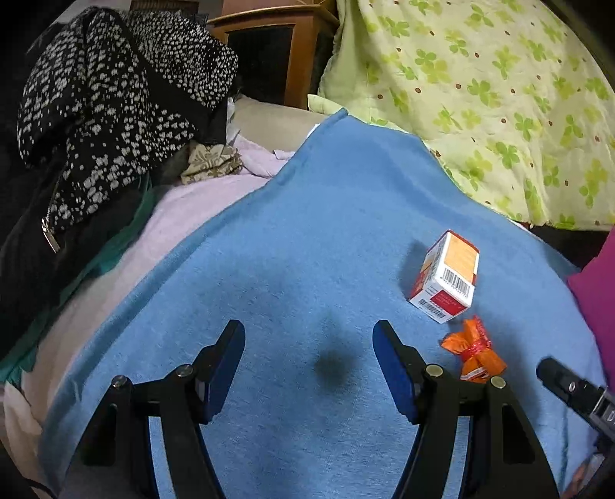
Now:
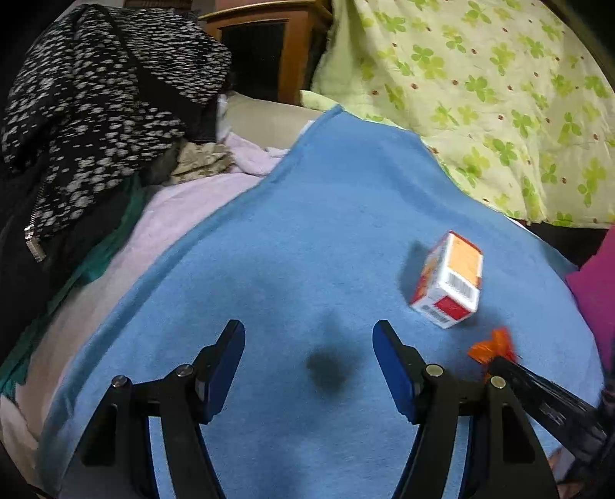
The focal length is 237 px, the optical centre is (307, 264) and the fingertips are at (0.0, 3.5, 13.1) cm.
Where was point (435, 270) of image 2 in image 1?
[432, 267]
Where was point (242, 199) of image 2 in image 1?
[248, 199]
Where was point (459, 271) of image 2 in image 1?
[455, 268]
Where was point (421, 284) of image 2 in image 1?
[419, 280]
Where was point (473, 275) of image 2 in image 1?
[469, 272]
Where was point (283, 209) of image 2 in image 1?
[288, 209]
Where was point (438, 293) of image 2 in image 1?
[435, 288]
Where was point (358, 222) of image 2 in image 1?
[360, 222]
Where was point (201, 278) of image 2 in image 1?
[207, 274]
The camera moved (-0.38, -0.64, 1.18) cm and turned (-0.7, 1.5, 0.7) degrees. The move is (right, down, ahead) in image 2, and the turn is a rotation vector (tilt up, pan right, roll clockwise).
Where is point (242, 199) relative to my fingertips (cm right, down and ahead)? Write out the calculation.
Match in image 1: (248, 199)
Lens distortion: small
Corrected for the turn = (248, 199) rotated by (0.7, -1.5, -0.7) degrees = (240, 196)
Disparity in y = 196 − 199 = -3 px, too small to triangulate
Depth by eye ≈ 29.1 cm
Right of the camera ≈ -8.4 cm
Down from the camera ≈ -8.4 cm
Offset = (right, down, depth) − fingertips = (-8.4, -8.4, 29.1) − (0.0, 3.5, 13.1) = (-8.4, -11.9, 16.0) cm
Would closing now pinch that exact spot? no
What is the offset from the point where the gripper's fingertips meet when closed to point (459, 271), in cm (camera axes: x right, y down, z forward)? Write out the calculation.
Match in image 1: (455, 268)
Lens distortion: too large to triangulate
Depth by eye ≈ 18.1 cm
Right of the camera ≈ 13.7 cm
Down from the camera ≈ 0.7 cm
Offset = (right, down, depth) − fingertips = (13.7, 0.7, 18.1) − (0.0, 3.5, 13.1) = (13.7, -2.8, 5.0) cm
Would closing now pinch that exact spot? no
